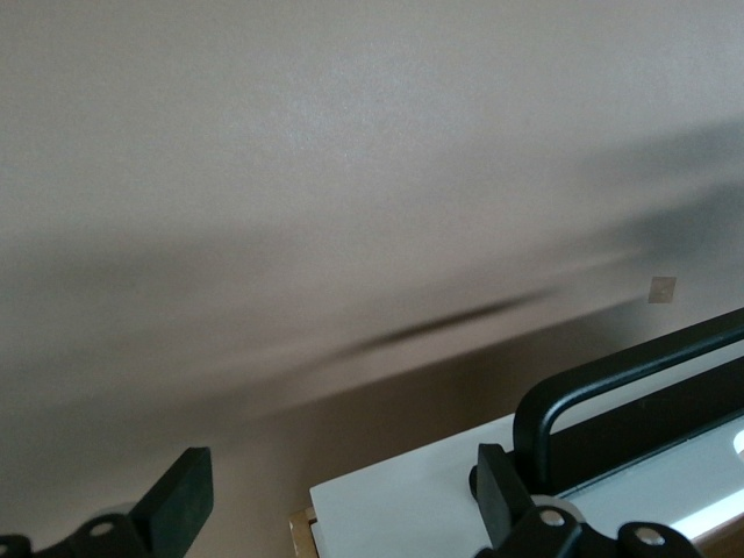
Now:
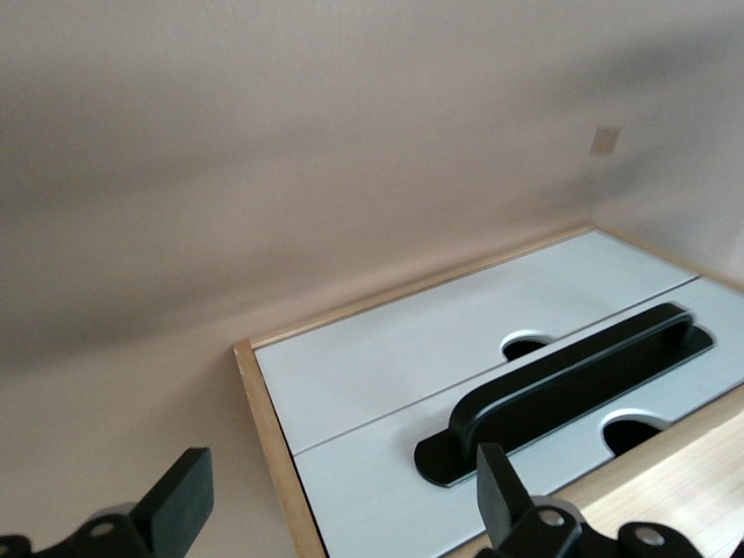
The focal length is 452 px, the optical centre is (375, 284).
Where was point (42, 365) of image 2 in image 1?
hidden
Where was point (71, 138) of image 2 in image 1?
[156, 318]
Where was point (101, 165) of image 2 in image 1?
[179, 340]
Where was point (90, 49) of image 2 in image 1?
[183, 244]
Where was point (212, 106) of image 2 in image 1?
[281, 283]
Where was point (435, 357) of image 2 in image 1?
hidden
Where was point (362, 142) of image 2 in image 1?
[419, 306]
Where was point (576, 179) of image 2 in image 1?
[639, 328]
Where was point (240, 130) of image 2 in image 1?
[305, 303]
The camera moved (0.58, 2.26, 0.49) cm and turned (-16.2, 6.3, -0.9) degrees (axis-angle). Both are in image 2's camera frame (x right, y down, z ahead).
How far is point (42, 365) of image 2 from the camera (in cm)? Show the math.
Same point in image 1: hidden, so can't triangulate
Depth ≈ 27.7 cm
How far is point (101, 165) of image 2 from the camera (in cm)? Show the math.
Same point in image 1: (179, 340)
Lens distortion: small
Corrected for the turn = (179, 340) rotated by (16.2, -6.3, 0.9) degrees = (115, 207)
Disparity in y = 207 - 165 = 42 px
Pixels from centre = 207 - 284 = -77 px
Depth = (focal length * move down - pixels from centre * move ahead) / disparity = (452 * 2.26 - (-77) * 0.49) / 42 = (1021.52 - (-37.73)) / 42 = 1059.25 / 42 = 25.2 cm
